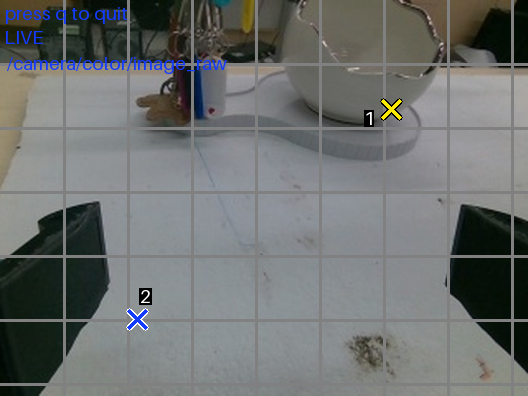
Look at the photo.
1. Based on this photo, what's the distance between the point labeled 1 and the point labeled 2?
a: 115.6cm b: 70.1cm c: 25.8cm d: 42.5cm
c: 25.8cm
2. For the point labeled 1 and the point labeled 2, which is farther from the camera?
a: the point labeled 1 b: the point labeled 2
a: the point labeled 1
